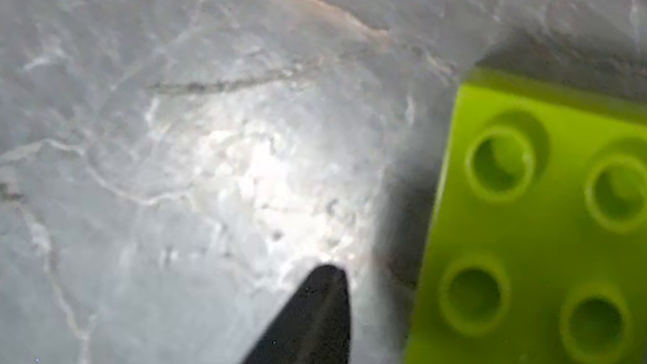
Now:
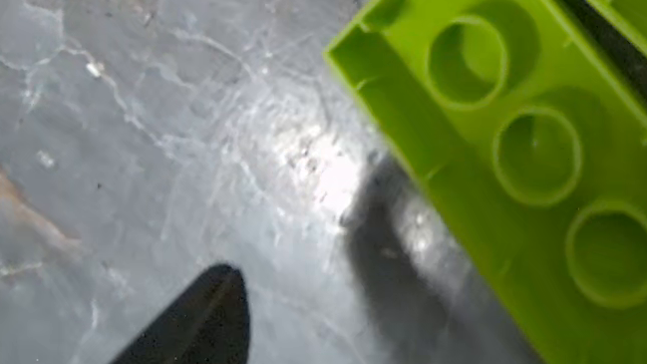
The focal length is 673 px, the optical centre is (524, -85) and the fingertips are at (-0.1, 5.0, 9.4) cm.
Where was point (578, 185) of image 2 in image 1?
out of view
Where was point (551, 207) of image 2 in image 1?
out of view
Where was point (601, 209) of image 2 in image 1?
out of view
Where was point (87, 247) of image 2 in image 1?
[399, 37]
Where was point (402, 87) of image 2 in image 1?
out of view
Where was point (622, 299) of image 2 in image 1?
out of view
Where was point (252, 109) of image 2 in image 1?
out of view
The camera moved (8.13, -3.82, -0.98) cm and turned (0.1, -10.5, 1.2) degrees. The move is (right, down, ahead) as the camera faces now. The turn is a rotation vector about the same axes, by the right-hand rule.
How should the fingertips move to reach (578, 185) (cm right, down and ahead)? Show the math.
In image 1: out of view, so can't triangulate
Depth by eye ≈ 9.6 cm
Right of the camera ≈ 0.8 cm
Down from the camera ≈ 3.6 cm
From the fingertips = (right, down, depth) - fingertips = (0.8, 3.6, 9.6) - (-0.1, 5.0, 9.4) = (0.9, -1.4, 0.2) cm
Would closing now pinch that exact spot? maybe
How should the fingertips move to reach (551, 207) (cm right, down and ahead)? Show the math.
In image 1: out of view, so can't triangulate
Depth by eye ≈ 9.7 cm
Right of the camera ≈ 0.4 cm
Down from the camera ≈ 3.9 cm
From the fingertips = (right, down, depth) - fingertips = (0.4, 3.9, 9.7) - (-0.1, 5.0, 9.4) = (0.5, -1.1, 0.3) cm
Would closing now pinch that exact spot? maybe
